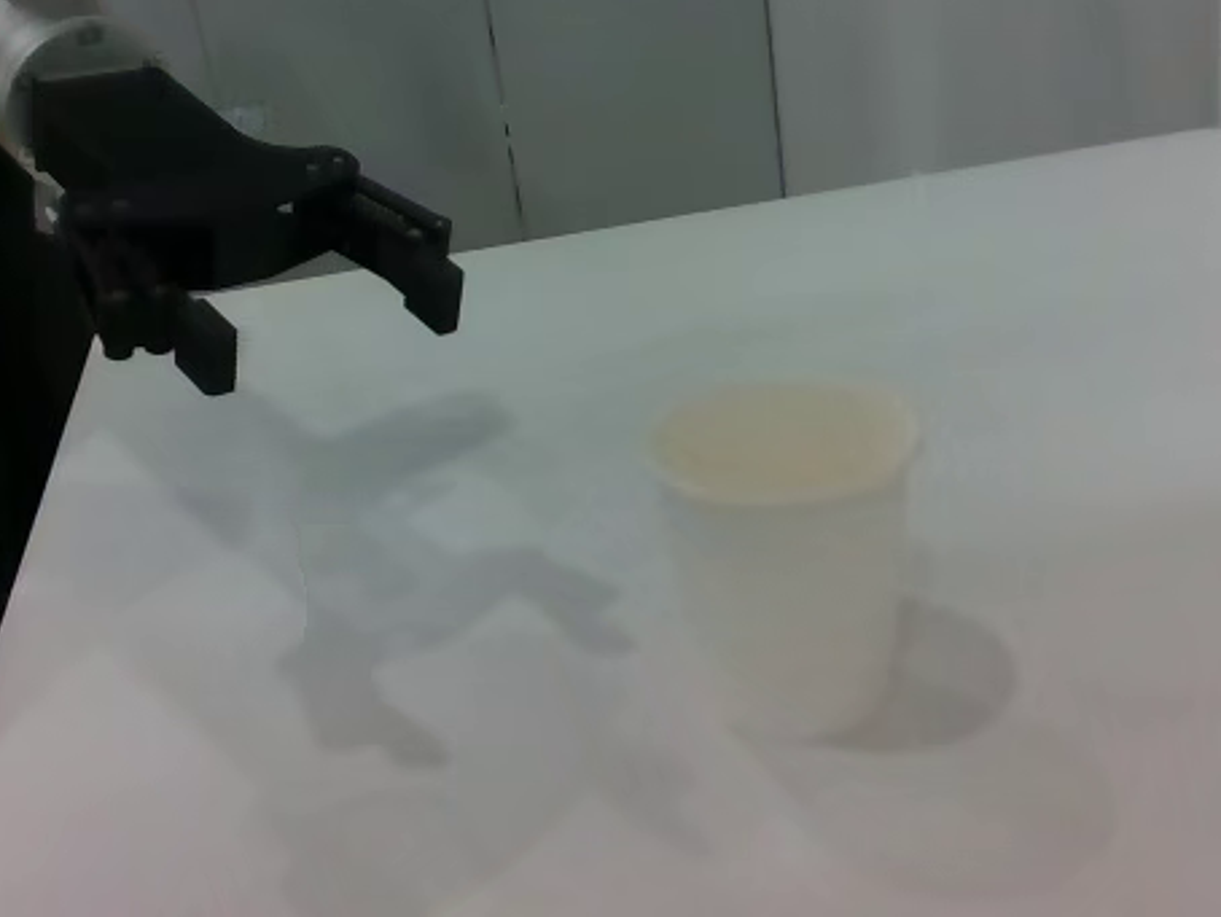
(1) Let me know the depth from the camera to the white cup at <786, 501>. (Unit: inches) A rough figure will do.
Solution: 16 in
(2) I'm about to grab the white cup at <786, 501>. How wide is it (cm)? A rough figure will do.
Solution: 6 cm
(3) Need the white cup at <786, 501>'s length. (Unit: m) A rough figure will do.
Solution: 0.10 m
